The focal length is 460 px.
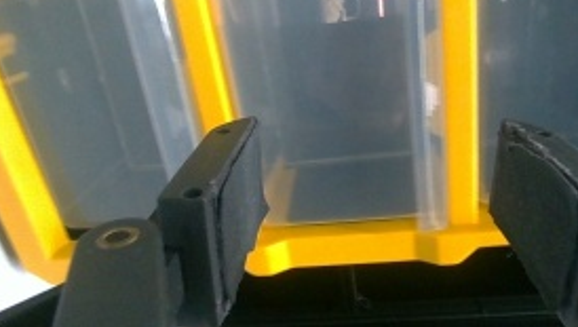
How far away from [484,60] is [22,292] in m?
0.235

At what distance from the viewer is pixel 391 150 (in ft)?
0.594

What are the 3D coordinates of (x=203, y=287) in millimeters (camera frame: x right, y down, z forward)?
(-14, 20, 77)

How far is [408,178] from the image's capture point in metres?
0.184

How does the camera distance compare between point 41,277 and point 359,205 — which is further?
point 41,277

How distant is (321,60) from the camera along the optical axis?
6.76 inches

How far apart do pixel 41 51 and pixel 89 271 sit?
0.157 meters

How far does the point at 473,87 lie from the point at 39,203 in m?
0.191

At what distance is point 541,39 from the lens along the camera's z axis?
0.510 ft

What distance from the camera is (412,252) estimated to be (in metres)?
0.193

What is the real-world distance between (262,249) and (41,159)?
0.347 feet

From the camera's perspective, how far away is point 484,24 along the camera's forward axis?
0.156 m

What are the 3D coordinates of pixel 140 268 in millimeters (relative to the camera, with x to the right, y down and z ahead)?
(-20, 14, 64)

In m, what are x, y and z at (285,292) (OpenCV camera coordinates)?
(-0.004, 0.365, 1.328)

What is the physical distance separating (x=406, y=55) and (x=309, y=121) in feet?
0.151

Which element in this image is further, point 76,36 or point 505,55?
point 76,36

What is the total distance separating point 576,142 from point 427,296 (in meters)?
1.174

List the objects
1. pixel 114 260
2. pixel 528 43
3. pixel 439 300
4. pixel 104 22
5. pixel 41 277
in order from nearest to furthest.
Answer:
pixel 114 260
pixel 528 43
pixel 104 22
pixel 41 277
pixel 439 300

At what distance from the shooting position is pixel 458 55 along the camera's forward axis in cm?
15.7

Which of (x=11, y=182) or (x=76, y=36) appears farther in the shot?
(x=11, y=182)

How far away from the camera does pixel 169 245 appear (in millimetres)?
77

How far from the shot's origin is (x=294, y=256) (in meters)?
0.204

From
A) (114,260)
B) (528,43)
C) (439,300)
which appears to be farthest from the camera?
(439,300)
